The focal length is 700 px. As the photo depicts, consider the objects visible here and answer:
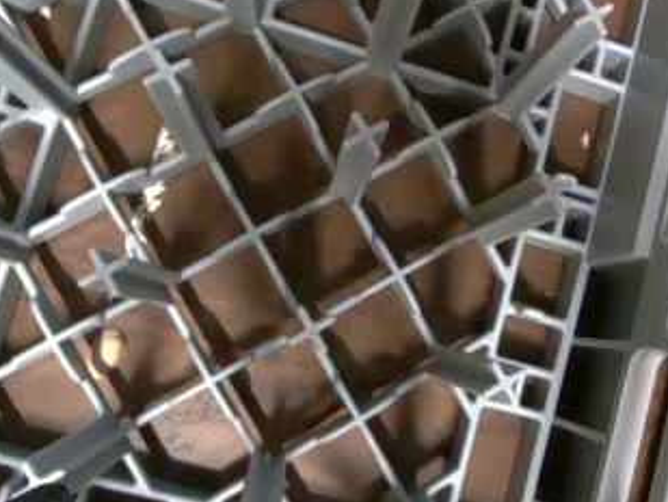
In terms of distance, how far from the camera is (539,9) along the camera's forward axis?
271 mm

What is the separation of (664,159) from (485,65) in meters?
0.08

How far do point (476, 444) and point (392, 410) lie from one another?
0.04 meters

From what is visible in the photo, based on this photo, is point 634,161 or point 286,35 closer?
point 634,161

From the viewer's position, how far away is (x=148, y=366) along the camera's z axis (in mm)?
265

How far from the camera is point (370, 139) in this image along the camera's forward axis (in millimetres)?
186

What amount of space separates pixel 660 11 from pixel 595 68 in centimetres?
3.1

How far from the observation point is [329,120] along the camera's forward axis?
0.27m

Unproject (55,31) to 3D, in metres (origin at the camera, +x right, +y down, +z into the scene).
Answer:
(-0.102, -0.081, 0.276)

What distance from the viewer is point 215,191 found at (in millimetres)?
271

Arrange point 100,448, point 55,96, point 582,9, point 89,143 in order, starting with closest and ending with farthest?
point 582,9
point 100,448
point 55,96
point 89,143

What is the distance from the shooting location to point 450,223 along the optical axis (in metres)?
0.27

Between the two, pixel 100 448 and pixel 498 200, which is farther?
pixel 498 200

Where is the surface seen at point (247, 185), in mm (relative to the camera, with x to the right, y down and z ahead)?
(-32, -25, 272)

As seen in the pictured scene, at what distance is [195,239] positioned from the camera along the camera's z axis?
27.0 cm

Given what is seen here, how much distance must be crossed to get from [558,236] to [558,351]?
4.4 centimetres

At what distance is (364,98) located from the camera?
27.4cm

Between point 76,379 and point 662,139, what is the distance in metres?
0.22

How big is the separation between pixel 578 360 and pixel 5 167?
0.735 feet

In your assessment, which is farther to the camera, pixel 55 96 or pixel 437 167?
pixel 437 167

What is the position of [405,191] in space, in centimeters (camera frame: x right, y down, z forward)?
(2.9, -2.3, 27.5)

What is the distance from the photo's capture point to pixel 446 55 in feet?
0.91

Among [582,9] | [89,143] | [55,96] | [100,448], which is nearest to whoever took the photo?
[582,9]
